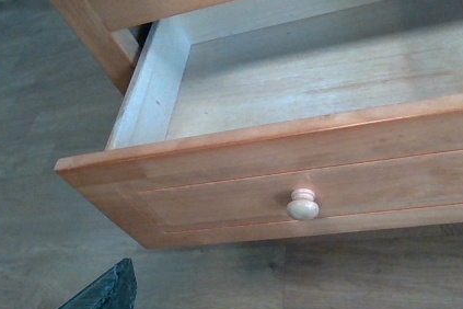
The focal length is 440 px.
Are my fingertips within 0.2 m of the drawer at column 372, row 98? no
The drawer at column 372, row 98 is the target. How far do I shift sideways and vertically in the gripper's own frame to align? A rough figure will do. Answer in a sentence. The in-plane displacement from the gripper axis to the drawer at column 372, row 98 amounts to 9 cm right and 8 cm down.
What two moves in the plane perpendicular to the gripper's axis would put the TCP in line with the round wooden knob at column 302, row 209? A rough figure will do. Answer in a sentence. Aligning the claw with the round wooden knob at column 302, row 209 in the tool frame takes 2 cm right and 12 cm down.
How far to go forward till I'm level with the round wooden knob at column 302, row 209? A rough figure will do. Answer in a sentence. Along the gripper's pointing direction, the round wooden knob at column 302, row 209 lies ahead of the fingertips by 20 cm.
